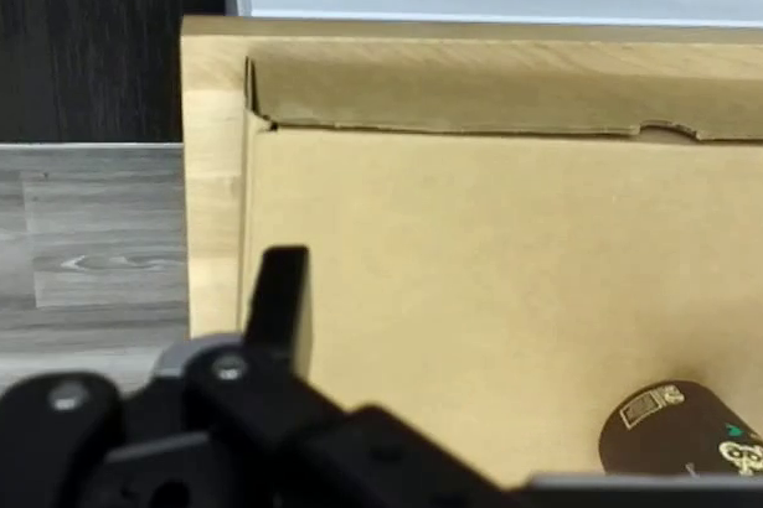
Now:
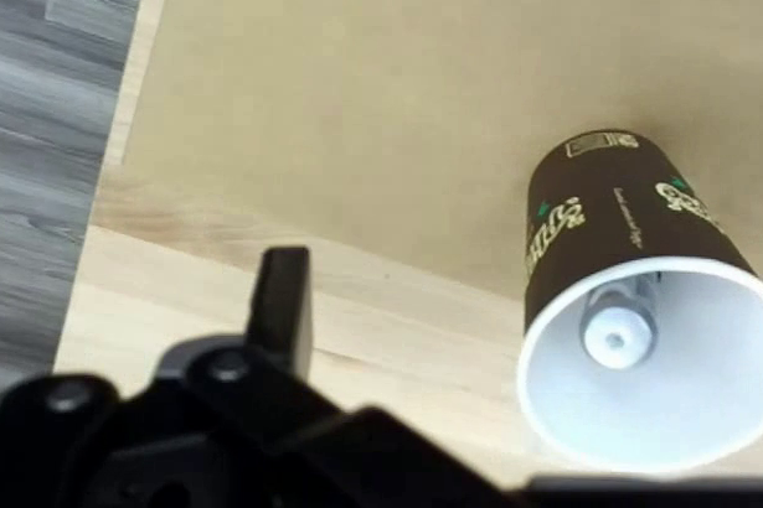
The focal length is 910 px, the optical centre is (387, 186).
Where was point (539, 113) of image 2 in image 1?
[586, 394]
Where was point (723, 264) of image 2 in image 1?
out of view
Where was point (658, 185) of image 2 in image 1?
[720, 446]
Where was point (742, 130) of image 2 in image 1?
[762, 345]
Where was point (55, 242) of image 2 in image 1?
out of view
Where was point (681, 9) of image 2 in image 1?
[677, 276]
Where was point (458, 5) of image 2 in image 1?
[490, 340]
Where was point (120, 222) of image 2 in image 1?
out of view
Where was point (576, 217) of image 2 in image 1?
hidden
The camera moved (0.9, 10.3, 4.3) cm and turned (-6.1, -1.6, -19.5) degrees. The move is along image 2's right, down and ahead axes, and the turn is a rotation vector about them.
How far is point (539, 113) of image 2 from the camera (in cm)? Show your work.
Match in image 1: (586, 394)
Lens distortion: small
With the camera's turn undone = (586, 394) rotated by (6.1, 1.6, 19.5) degrees = (544, 354)
Shift in y = 354 - 113 = 241 px
Pixels from centre = 354 - 186 = 168 px
Depth = (focal length · move down - pixels from centre · move ahead) / shift = (910 · 10.3 - 168 · 4.3) / 241 = (9373 - 722.4) / 241 = 8650.6 / 241 = 35.9 cm
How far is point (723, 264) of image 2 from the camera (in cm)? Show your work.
Match in image 1: out of view, so can't triangulate
Depth ≈ 26.4 cm
